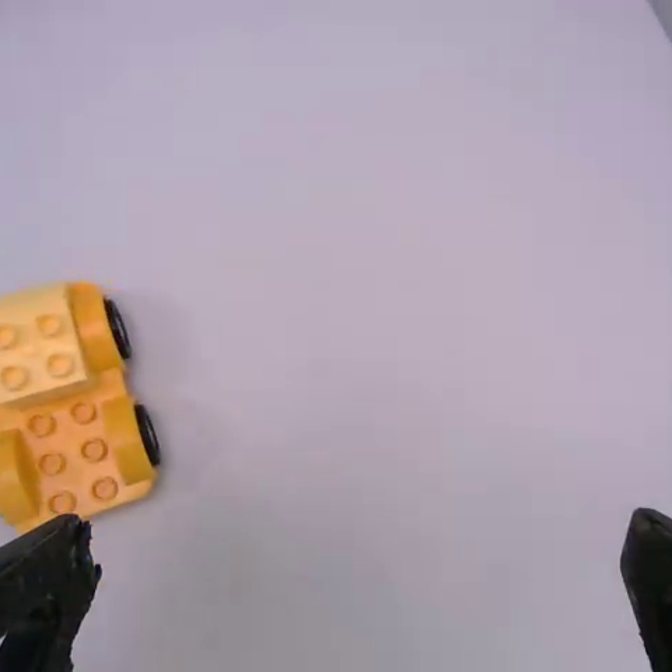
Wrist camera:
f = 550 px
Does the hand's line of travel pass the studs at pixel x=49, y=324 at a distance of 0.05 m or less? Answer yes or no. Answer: no
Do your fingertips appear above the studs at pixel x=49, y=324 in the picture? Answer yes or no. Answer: no
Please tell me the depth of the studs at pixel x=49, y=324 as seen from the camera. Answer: 0.205 m
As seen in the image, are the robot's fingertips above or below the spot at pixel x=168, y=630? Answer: above
